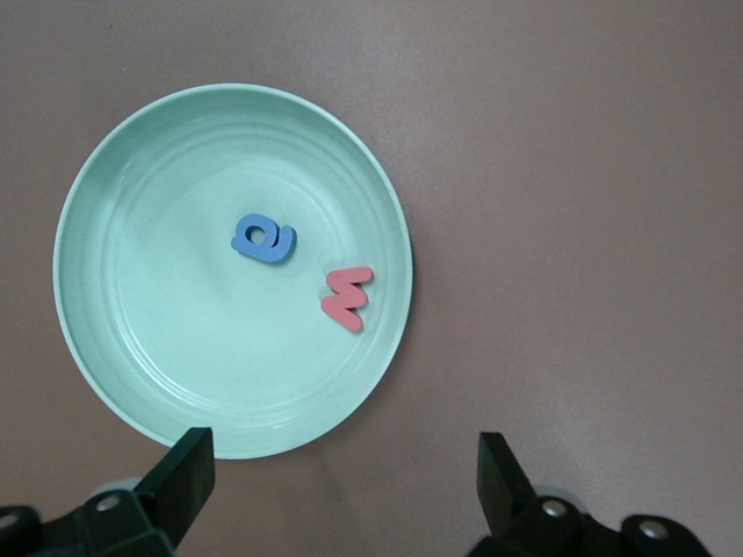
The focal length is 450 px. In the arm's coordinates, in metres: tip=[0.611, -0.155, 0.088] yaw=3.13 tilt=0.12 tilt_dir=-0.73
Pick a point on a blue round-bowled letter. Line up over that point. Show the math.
Blue round-bowled letter: pixel (265, 239)
Where the gripper would land: (366, 403)
Offset right in the picture ≈ -0.057 m
Offset up in the picture ≈ 0.086 m
Picture right, in the arm's axes = (cos(yaw), sin(yaw)) = (cos(3.13), sin(3.13)) = (-1.000, 0.012)
Picture up, in the arm's axes = (-sin(yaw), cos(yaw)) = (-0.012, -1.000)
Move = offset right × picture right + offset up × picture up = -0.057 × (-1.000, 0.012) + 0.086 × (-0.012, -1.000) = (0.056, -0.087) m
New position = tip + move = (0.611, -0.155) + (0.056, -0.087) = (0.667, -0.242) m
Distance to move = √(0.056² + (-0.087)²) = 0.103 m
Lined up before the move (within 0.02 m)? 0.103 ≥ 0.02, so no
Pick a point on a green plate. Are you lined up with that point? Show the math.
Green plate: pixel (139, 383)
Where the gripper would land: (366, 403)
Offset right in the picture ≈ -0.133 m
Offset up in the picture ≈ 0.005 m
Picture right, in the arm's axes = (cos(yaw), sin(yaw)) = (cos(3.13), sin(3.13)) = (-1.000, 0.012)
Picture up, in the arm's axes = (-sin(yaw), cos(yaw)) = (-0.012, -1.000)
Move = offset right × picture right + offset up × picture up = -0.133 × (-1.000, 0.012) + 0.005 × (-0.012, -1.000) = (0.133, -0.007) m
New position = tip + move = (0.611, -0.155) + (0.133, -0.007) = (0.744, -0.162) m
Distance to move = √(0.133² + (-0.007)²) = 0.133 m
Lined up (within 0.02 m)? 0.133 ≥ 0.02, so no
